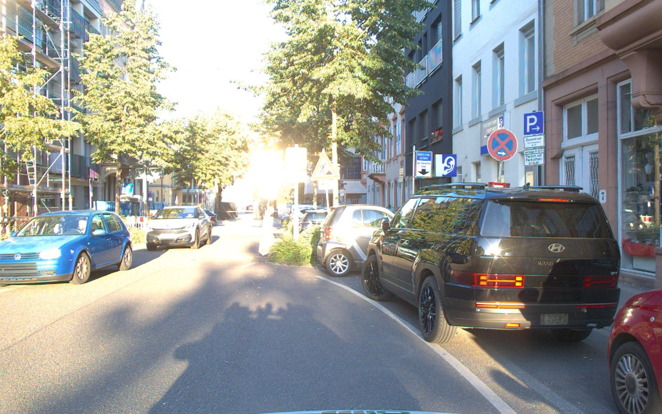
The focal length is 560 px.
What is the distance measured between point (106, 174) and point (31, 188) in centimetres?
1554

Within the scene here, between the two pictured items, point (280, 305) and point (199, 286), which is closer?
point (280, 305)

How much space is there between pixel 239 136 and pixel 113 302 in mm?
59877

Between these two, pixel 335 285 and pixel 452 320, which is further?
pixel 335 285

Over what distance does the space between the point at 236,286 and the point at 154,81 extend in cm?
1634

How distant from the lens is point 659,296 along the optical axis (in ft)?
13.2

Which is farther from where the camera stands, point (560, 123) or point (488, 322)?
point (560, 123)

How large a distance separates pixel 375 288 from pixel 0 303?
602 cm

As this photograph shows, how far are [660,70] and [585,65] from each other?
3457 mm

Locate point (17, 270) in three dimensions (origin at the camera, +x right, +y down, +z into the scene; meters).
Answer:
(-5.93, 1.18, 10.35)

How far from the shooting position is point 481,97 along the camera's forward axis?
20.4 meters

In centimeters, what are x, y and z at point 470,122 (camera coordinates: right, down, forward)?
(503, -290, 2096)

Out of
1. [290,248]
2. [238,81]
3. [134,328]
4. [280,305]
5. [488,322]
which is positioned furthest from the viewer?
[238,81]

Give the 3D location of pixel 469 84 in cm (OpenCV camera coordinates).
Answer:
(503, -428, 2097)

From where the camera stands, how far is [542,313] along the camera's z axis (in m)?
5.31

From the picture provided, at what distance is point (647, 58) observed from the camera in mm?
9052

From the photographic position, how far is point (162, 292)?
9693mm

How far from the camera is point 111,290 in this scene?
395 inches

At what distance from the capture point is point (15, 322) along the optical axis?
7372 millimetres

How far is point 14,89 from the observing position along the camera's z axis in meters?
15.6

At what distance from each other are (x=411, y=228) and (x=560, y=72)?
333 inches

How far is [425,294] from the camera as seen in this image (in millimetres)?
6643

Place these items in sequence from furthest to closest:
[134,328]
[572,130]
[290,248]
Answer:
1. [290,248]
2. [572,130]
3. [134,328]
